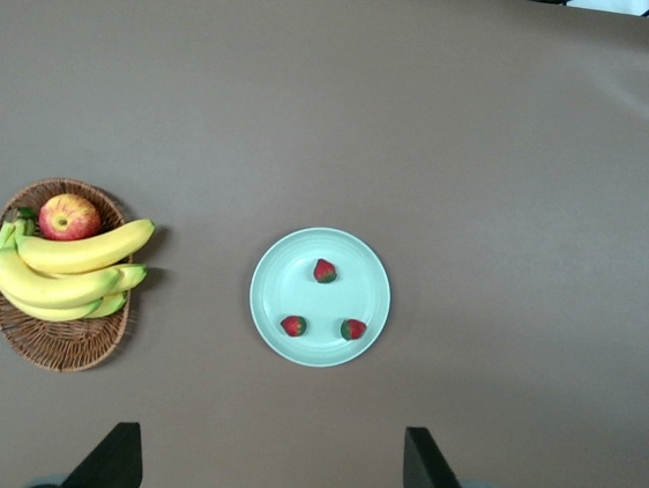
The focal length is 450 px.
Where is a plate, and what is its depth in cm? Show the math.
Location: (275, 330)
Endpoints: (248, 297), (390, 297)
Size in pixels = 390 - 248 = 142 px
Actual size: about 20.2 cm
Distance = focal length * actual size / size in pixels = 450 * 20.2 / 142 = 64.0 cm
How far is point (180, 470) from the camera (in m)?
0.694
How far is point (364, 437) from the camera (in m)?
0.675
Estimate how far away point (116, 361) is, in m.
0.682
